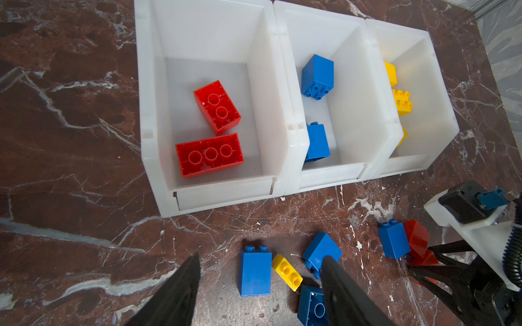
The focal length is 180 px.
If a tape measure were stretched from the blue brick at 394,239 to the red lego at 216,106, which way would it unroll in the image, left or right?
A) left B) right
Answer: A
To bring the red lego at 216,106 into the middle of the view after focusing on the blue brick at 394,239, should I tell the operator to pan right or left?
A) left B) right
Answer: A
